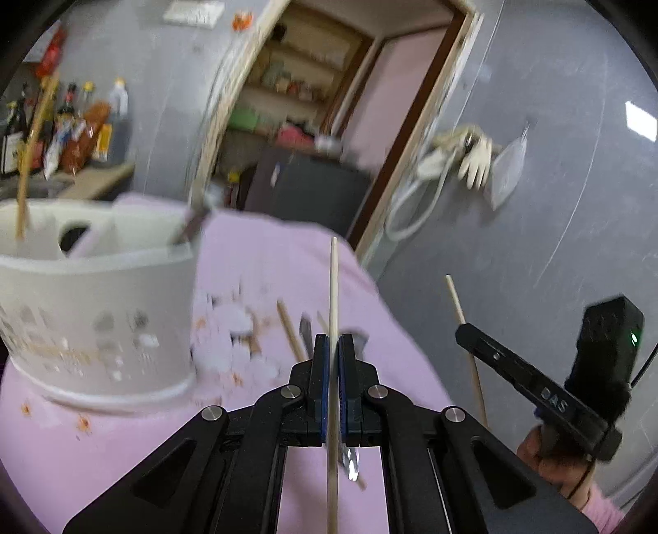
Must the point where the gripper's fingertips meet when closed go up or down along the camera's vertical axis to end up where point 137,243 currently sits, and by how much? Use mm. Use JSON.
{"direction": "up", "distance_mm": 57}

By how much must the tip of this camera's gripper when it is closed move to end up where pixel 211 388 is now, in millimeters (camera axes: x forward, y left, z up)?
(44, 96, -55)

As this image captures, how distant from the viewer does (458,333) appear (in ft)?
0.57

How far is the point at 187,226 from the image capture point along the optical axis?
115 mm

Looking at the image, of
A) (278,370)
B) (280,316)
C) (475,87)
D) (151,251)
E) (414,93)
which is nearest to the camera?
(151,251)

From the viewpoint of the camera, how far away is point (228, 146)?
66.85 inches

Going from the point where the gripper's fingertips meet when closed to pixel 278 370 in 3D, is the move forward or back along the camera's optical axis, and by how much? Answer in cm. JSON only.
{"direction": "forward", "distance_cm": 9.6}

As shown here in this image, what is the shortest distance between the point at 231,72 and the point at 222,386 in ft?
2.53

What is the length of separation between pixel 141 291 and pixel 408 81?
1655 millimetres

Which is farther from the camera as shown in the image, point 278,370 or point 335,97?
point 335,97

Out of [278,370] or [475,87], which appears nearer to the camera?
[278,370]

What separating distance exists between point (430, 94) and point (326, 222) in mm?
857

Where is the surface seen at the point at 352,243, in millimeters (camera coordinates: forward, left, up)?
(1150, -102, 156)

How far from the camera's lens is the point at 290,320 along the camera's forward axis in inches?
11.60

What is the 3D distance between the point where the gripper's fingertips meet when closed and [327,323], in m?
0.19

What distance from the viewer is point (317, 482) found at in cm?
14.2

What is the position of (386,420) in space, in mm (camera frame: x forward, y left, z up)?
(64, -16, -42)

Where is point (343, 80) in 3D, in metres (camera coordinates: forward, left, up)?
(1.590, -0.107, 1.596)

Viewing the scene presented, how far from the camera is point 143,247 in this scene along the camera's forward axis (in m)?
0.13

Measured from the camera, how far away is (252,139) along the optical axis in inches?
68.29

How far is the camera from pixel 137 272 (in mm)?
88

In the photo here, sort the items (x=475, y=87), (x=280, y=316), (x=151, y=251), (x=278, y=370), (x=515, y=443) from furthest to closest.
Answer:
(x=475, y=87) → (x=515, y=443) → (x=280, y=316) → (x=278, y=370) → (x=151, y=251)

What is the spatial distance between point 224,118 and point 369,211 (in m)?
0.70

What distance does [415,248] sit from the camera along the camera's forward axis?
3.287 ft

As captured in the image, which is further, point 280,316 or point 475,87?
point 475,87

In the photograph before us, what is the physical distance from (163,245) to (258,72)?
2.02m

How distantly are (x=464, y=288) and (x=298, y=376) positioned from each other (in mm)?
839
